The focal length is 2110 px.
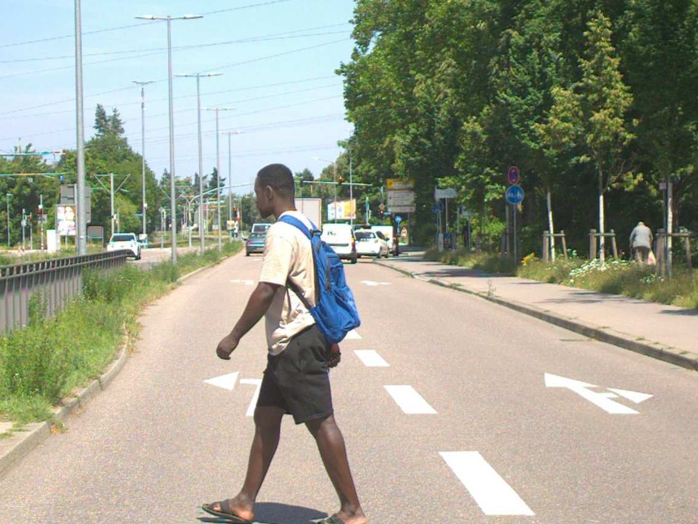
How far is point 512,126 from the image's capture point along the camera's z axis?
7060 cm

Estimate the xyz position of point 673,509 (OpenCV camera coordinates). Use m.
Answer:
(1.74, 1.32, 11.40)

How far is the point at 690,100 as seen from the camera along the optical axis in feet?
136

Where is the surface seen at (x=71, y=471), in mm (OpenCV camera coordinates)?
(-1699, 1273, 12867)

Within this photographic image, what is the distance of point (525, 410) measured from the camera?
57.0ft

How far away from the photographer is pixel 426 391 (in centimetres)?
1931

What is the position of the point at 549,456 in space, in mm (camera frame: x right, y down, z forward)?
(1309, 1261, 13834)

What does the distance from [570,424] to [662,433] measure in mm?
875

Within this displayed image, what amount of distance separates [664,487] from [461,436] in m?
3.01

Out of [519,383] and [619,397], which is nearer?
[619,397]

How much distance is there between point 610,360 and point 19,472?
42.1 ft

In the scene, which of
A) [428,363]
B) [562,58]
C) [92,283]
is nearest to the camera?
[428,363]

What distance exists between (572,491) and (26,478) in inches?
126

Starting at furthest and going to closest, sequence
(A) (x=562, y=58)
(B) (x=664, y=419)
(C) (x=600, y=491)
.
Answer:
(A) (x=562, y=58) → (B) (x=664, y=419) → (C) (x=600, y=491)

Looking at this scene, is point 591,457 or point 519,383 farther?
point 519,383

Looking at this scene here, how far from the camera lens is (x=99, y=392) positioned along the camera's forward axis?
58.7 ft

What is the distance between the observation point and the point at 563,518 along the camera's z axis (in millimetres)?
11002

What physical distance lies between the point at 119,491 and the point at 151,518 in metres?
1.13

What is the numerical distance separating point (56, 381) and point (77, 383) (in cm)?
18

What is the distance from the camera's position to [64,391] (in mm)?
16271

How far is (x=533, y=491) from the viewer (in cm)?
1193

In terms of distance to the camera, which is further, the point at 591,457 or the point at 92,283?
the point at 92,283

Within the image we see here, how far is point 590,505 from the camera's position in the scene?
37.6 ft
